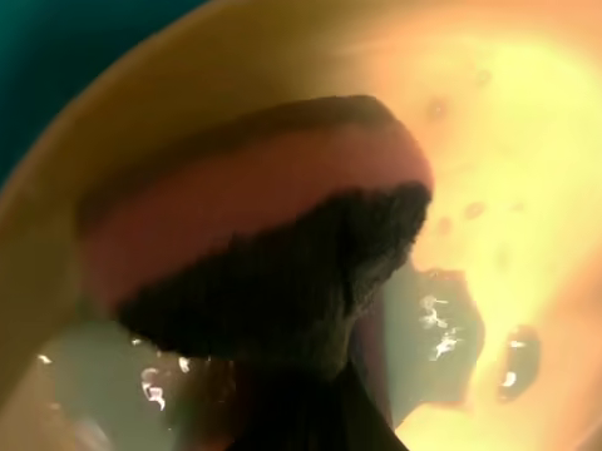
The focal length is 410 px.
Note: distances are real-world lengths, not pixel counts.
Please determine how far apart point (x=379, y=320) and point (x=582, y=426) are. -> ~86 millimeters
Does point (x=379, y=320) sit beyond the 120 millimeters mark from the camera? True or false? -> false
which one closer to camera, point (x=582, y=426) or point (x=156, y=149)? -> point (x=156, y=149)
